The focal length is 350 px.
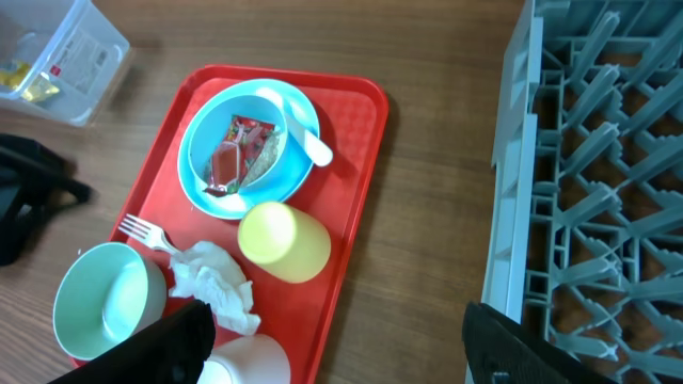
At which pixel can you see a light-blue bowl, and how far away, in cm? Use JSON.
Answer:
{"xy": [194, 128], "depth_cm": 43.5}

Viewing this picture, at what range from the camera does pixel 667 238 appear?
0.953 ft

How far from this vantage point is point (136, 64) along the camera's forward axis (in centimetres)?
54.7

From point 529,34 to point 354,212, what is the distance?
22.5 centimetres

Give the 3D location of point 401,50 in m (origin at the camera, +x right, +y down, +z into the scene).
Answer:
(0.080, -0.177, 0.435)

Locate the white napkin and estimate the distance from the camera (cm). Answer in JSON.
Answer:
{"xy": [219, 282], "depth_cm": 31.2}

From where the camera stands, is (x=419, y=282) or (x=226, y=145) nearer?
(x=419, y=282)

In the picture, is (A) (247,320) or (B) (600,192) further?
(A) (247,320)

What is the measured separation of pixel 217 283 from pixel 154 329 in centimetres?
25.2

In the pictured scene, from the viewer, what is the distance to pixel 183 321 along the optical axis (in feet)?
0.254

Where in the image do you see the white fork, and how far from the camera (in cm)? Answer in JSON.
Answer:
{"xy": [144, 232], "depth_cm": 42.5}

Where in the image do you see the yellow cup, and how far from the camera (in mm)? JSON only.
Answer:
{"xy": [283, 242], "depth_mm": 294}

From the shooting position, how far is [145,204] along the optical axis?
1.471ft

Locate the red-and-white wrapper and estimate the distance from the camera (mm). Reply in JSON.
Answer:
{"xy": [237, 152], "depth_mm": 367}

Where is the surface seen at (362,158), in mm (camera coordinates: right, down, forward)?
(28, -37, 394)

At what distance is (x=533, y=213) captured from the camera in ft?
1.040

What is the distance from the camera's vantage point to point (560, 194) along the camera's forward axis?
32.9cm

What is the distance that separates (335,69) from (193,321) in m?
0.414

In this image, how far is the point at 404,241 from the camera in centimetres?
35.6

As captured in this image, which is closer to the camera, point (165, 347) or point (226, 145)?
point (165, 347)

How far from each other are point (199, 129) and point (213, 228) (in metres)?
0.118

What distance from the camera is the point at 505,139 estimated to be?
31.7cm

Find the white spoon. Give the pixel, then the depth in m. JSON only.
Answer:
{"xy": [311, 140], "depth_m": 0.379}
